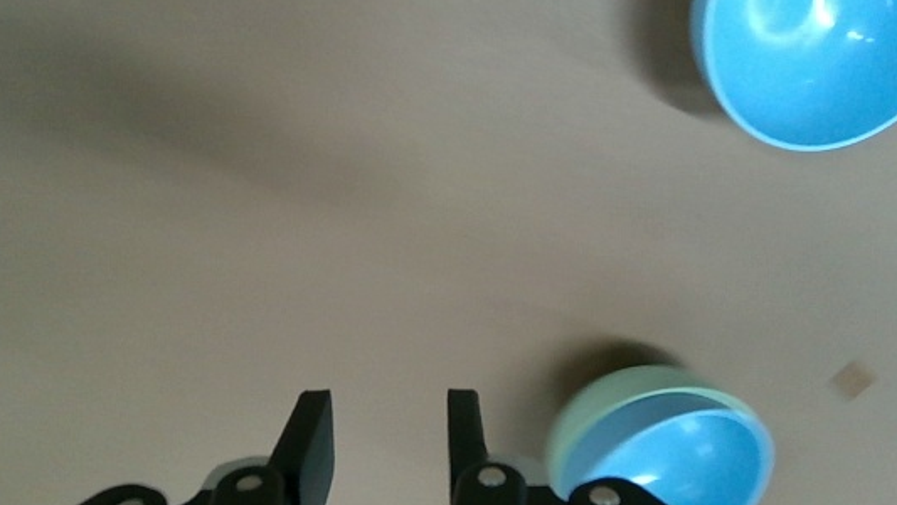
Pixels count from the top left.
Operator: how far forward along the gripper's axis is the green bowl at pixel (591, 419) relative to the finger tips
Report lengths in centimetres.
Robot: 20.8 centimetres ahead.
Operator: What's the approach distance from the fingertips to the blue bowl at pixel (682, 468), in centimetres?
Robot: I'd say 24.0 centimetres.
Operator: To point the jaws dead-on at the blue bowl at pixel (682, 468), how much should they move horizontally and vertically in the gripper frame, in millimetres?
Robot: Aligning the claw with the blue bowl at pixel (682, 468) in the end effector's frame takes 171 millimetres to the right and 144 millimetres down.
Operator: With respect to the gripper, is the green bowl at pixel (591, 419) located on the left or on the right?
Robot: Should be right.
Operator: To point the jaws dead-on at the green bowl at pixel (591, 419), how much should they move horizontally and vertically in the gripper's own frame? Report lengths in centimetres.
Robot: Go 10.4 centimetres to the right and 9.6 centimetres down.
